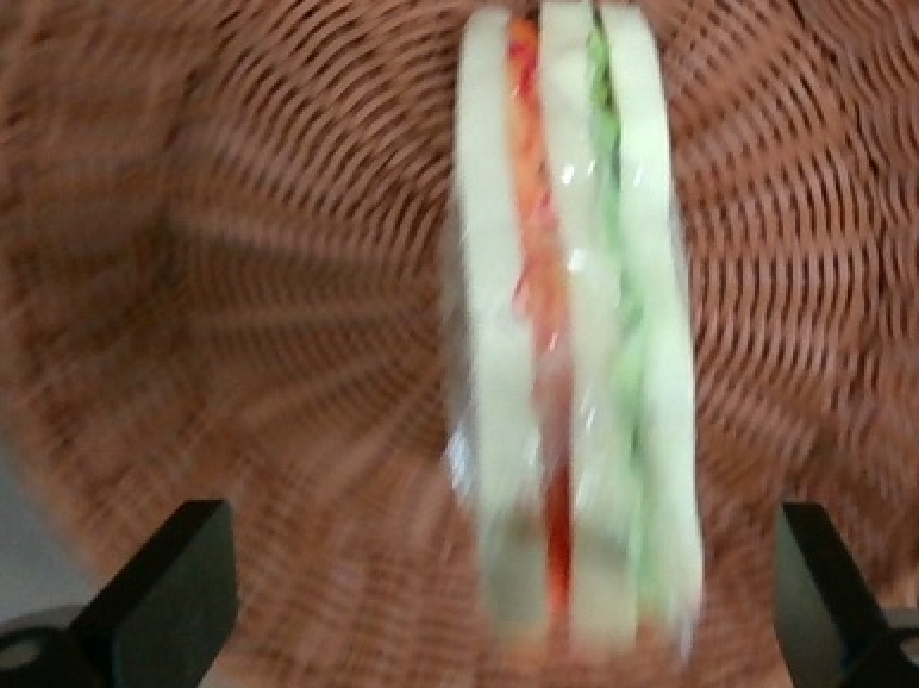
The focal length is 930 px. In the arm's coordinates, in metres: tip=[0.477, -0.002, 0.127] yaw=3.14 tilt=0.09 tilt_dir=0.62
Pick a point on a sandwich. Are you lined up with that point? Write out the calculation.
Sandwich: at (570, 332)
Going straight down, the gripper lands at: (529, 450)
Error right in the picture ≈ 0.008 m
Error up in the picture ≈ 0.023 m
Picture right, in the arm's axes = (cos(yaw), sin(yaw)) = (cos(3.14), sin(3.14)) = (-1.000, 0.002)
Picture up, in the arm's axes = (-sin(yaw), cos(yaw)) = (-0.002, -1.000)
Move = error right · picture right + error up · picture up = 0.008 · (-1.000, 0.002) + 0.023 · (-0.002, -1.000) = (-0.008, -0.023) m
New position = tip + move = (0.477, -0.002) + (-0.008, -0.023) = (0.469, -0.025) m
Distance to move = √((-0.008)² + (-0.023)²) = 0.024 m
Lined up (within 0.02 m)? 0.024 ≥ 0.02, so no
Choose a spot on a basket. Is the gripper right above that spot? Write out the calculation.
Basket: at (148, 189)
Going straight down, the gripper lands at: (529, 450)
Error right in the picture ≈ -0.128 m
Error up in the picture ≈ 0.038 m
Picture right, in the arm's axes = (cos(yaw), sin(yaw)) = (cos(3.14), sin(3.14)) = (-1.000, 0.002)
Picture up, in the arm's axes = (-sin(yaw), cos(yaw)) = (-0.002, -1.000)
Move = error right · picture right + error up · picture up = -0.128 · (-1.000, 0.002) + 0.038 · (-0.002, -1.000) = (0.128, -0.038) m
New position = tip + move = (0.477, -0.002) + (0.128, -0.038) = (0.605, -0.040) m
Distance to move = √(0.128² + (-0.038)²) = 0.134 m
Lined up (within 0.02 m)? 0.134 ≥ 0.02, so no
